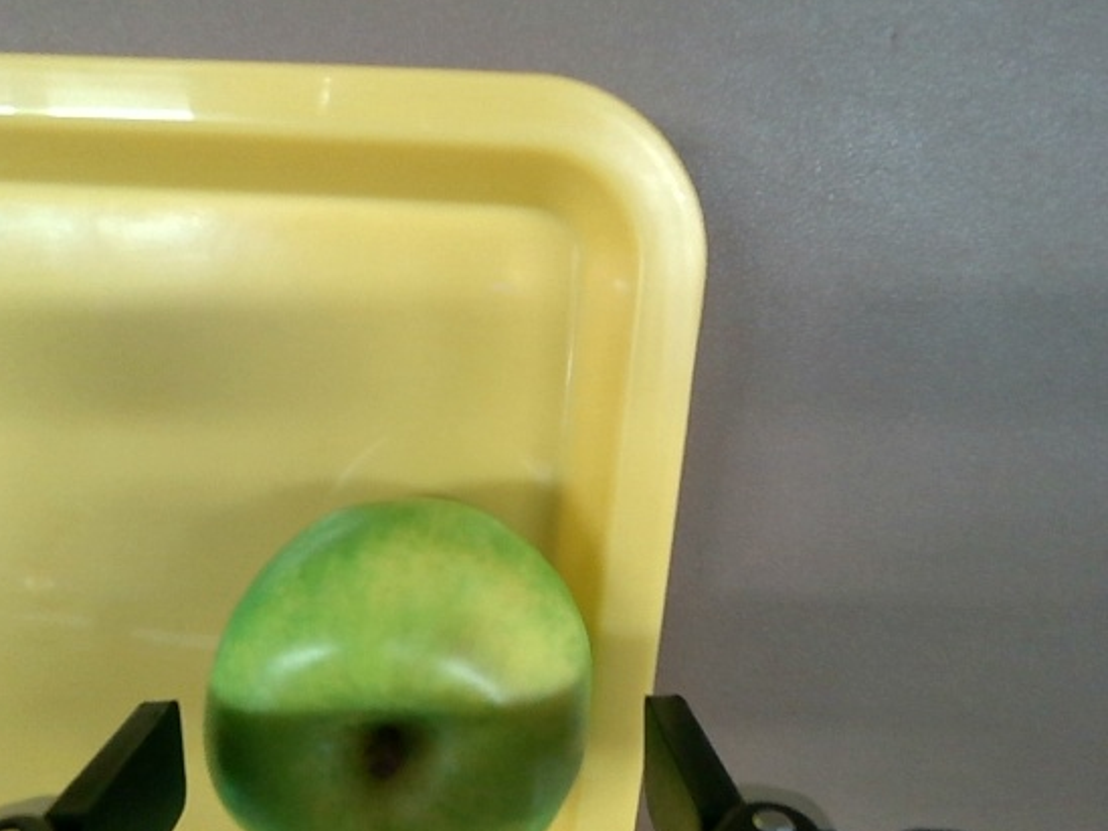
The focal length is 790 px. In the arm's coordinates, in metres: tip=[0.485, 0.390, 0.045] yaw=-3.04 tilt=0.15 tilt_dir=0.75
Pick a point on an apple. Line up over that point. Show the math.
Apple: pixel (395, 708)
Going straight down, the gripper lands at: (414, 712)
Error right in the picture ≈ 0.002 m
Error up in the picture ≈ 0.016 m
Picture right, in the arm's axes = (cos(yaw), sin(yaw)) = (cos(-3.04), sin(-3.04)) = (-0.995, -0.101)
Picture up, in the arm's axes = (-sin(yaw), cos(yaw)) = (0.101, -0.995)
Move = error right × picture right + error up × picture up = 0.002 × (-0.995, -0.101) + 0.016 × (0.101, -0.995) = (0.000, -0.016) m
New position = tip + move = (0.485, 0.390) + (0.000, -0.016) = (0.485, 0.374) m
Distance to move = √(0.000² + (-0.016)²) = 0.016 m
Lined up to begin with (within 0.02 m)? 0.016 < 0.02, so yes
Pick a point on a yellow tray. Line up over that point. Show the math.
Yellow tray: pixel (152, 312)
Going straight down, the gripper lands at: (414, 712)
Error right in the picture ≈ -0.069 m
Error up in the picture ≈ 0.081 m
Picture right, in the arm's axes = (cos(yaw), sin(yaw)) = (cos(-3.04), sin(-3.04)) = (-0.995, -0.101)
Picture up, in the arm's axes = (-sin(yaw), cos(yaw)) = (0.101, -0.995)
Move = error right × picture right + error up × picture up = -0.069 × (-0.995, -0.101) + 0.081 × (0.101, -0.995) = (0.077, -0.074) m
New position = tip + move = (0.485, 0.390) + (0.077, -0.074) = (0.562, 0.316) m
Distance to move = √(0.077² + (-0.074)²) = 0.107 m
Lined up to begin with (within 0.02 m)? 0.107 ≥ 0.02, so no
